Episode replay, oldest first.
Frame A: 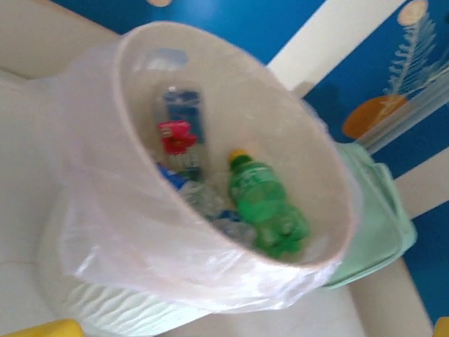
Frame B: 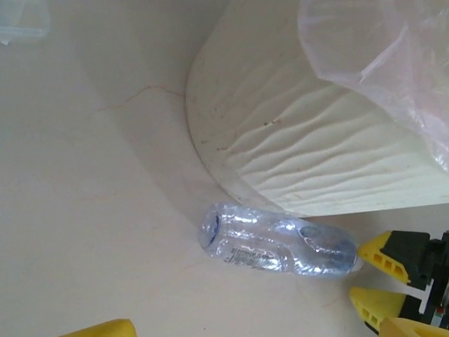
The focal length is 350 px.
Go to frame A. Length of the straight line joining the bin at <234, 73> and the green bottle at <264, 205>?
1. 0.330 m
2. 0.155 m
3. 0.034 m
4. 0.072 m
2.
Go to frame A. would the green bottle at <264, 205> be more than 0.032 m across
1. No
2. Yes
2.
